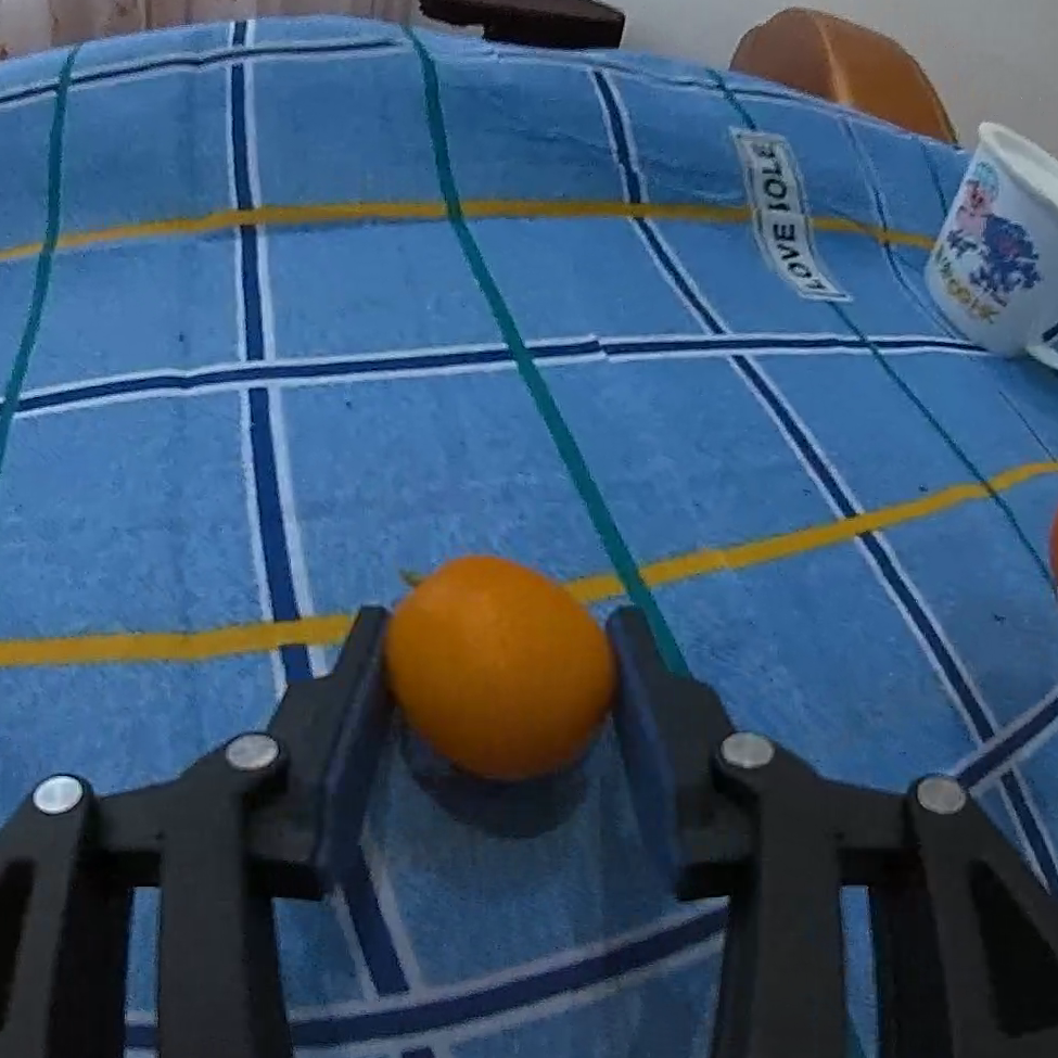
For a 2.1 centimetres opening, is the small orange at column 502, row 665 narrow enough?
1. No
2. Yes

1

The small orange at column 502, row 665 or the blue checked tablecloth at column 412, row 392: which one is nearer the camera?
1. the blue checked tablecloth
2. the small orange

2

